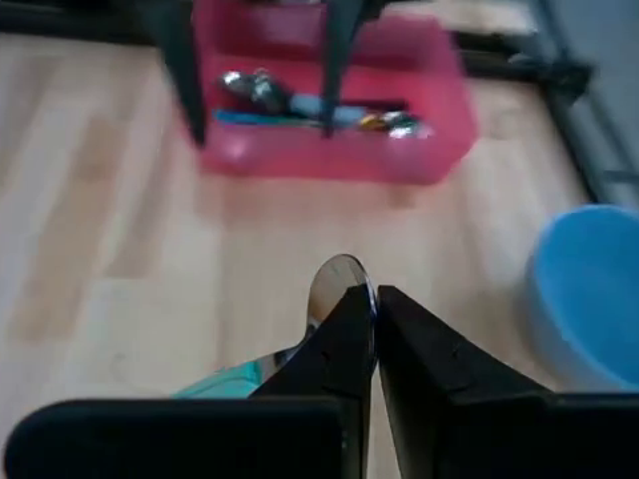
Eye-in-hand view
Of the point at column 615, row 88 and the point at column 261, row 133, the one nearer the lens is the point at column 261, row 133.
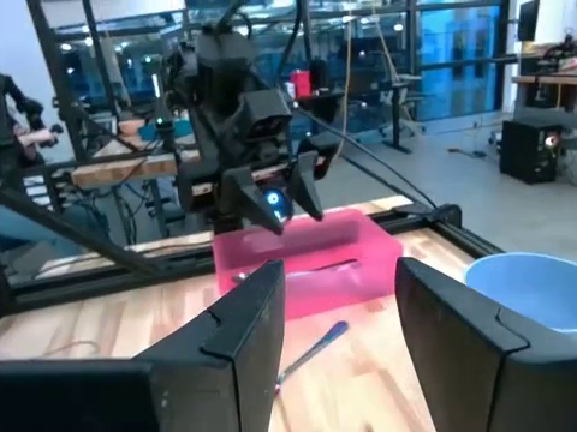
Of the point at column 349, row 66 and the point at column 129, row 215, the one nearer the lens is the point at column 129, row 215.
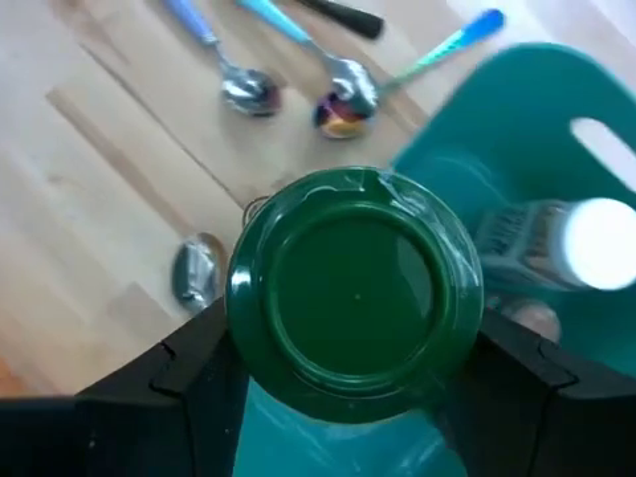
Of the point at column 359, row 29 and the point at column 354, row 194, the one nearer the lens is the point at column 354, row 194.
